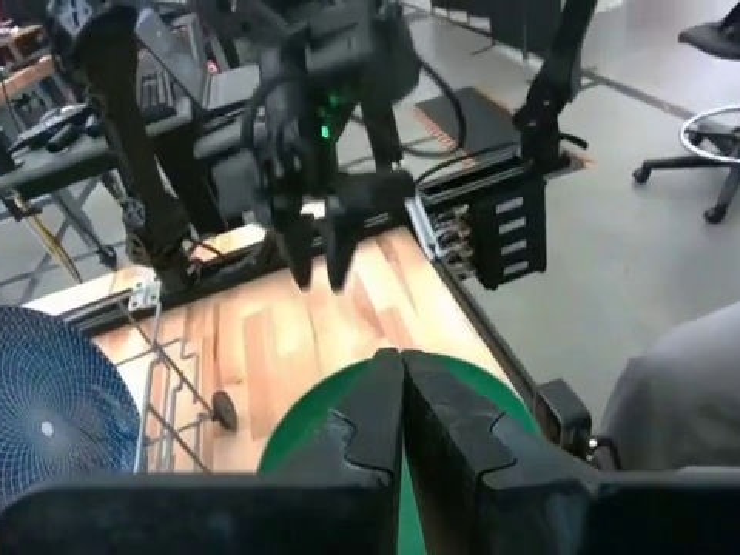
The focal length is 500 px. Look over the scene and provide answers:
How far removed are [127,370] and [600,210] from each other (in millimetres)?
1976

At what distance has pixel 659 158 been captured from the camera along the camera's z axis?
7.188ft

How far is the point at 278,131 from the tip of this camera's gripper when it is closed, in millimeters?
308

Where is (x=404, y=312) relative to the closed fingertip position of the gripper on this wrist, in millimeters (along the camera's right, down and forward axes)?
(36, 24, 526)

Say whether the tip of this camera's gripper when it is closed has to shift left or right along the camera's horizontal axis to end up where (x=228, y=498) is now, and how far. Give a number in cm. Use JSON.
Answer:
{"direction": "left", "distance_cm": 1.7}

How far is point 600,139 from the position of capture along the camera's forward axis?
2.555 m

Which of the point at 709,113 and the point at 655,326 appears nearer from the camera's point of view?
the point at 655,326

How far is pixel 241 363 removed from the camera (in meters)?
0.631

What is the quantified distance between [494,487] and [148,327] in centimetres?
76.2

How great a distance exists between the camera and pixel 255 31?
0.374 metres

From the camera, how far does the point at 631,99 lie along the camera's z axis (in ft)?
9.183

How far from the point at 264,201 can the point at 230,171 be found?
1.90 inches

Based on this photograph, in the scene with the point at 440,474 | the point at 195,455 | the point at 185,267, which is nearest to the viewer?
the point at 440,474

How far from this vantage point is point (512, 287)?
1.860 meters

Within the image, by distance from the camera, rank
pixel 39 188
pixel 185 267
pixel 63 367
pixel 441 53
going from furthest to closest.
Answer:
pixel 441 53 → pixel 39 188 → pixel 185 267 → pixel 63 367

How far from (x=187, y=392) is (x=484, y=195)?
1.714 feet

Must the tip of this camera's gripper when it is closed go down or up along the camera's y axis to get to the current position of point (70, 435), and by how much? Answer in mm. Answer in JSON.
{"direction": "down", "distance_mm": 119}

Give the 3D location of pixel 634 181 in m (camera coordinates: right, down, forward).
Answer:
(1.153, -0.420, 2.207)

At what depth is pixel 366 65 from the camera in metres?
0.352

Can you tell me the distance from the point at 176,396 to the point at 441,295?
35.4cm

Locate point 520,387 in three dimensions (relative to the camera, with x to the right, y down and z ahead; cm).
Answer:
(15.1, 11.1, 50.7)

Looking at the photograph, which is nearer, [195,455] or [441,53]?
[195,455]

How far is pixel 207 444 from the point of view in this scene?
0.541m

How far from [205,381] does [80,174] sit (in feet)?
2.334

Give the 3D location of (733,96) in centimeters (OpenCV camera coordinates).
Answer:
(182.1, -90.9, 254.4)

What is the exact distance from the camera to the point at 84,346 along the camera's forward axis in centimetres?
48.2
